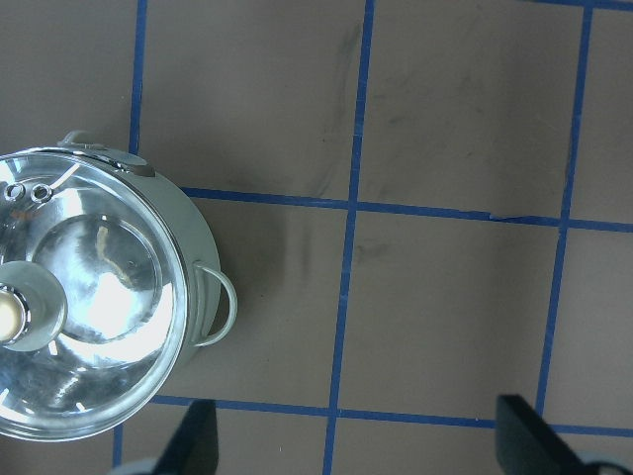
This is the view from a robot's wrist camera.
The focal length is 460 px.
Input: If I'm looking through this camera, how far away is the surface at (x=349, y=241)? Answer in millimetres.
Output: Approx. 505 mm
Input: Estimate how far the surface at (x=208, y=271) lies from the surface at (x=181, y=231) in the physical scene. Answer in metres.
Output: Approx. 0.042 m
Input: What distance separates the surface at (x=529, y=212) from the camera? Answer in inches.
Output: Approx. 19.8 in
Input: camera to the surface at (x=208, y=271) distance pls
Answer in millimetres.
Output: Approx. 392 mm
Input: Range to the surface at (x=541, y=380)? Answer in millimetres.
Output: Approx. 519 mm
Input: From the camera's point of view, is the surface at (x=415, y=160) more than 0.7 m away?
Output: No
